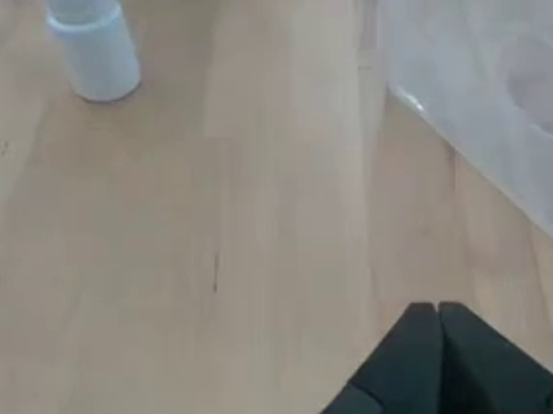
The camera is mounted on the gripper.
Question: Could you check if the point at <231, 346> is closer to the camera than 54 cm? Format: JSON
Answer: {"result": true}

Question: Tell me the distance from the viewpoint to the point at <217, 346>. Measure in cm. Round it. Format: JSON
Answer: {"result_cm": 28}

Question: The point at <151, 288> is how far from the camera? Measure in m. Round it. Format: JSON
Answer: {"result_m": 0.31}

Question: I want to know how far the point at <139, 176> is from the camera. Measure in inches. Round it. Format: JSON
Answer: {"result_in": 14}

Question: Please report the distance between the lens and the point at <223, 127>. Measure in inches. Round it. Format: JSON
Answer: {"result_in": 15}

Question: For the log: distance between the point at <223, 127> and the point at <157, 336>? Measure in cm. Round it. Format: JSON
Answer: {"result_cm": 14}

